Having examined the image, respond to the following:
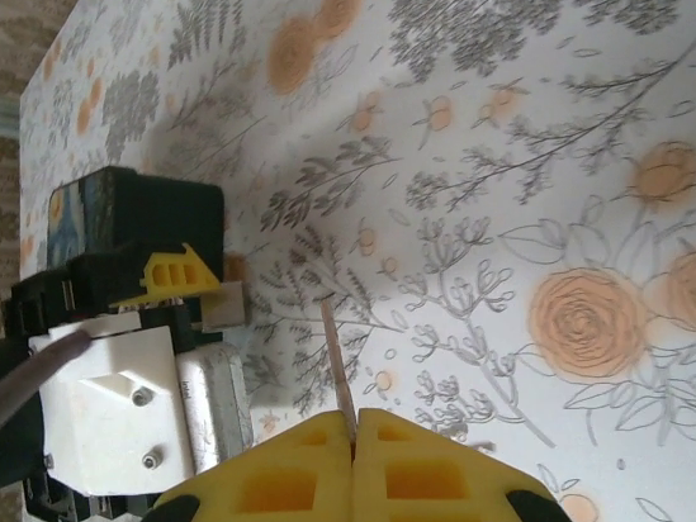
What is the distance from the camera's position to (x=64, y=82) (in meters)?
0.601

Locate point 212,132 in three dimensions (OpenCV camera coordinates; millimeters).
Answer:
(-97, -92, 352)

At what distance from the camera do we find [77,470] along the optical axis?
0.545 feet

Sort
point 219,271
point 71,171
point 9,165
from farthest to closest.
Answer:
point 9,165, point 71,171, point 219,271

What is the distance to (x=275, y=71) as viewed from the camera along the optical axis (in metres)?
0.302

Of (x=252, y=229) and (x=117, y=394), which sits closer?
(x=117, y=394)

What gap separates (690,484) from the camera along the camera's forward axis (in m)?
0.152

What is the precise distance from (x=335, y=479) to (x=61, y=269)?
0.173 m

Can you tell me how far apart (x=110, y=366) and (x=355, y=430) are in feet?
0.291

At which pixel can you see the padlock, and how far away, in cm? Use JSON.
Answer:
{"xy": [126, 216], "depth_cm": 28.7}

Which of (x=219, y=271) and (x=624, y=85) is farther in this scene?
(x=219, y=271)

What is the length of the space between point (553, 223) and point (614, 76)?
0.054 meters

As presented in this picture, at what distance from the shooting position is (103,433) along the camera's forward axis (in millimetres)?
161

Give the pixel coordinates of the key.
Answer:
(339,368)

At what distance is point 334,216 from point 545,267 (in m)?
0.116

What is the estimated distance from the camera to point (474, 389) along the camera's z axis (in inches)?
8.01

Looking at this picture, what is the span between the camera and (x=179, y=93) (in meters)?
0.389

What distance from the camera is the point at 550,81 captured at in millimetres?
184

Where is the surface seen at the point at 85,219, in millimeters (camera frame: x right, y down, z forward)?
(-168, -26, 313)
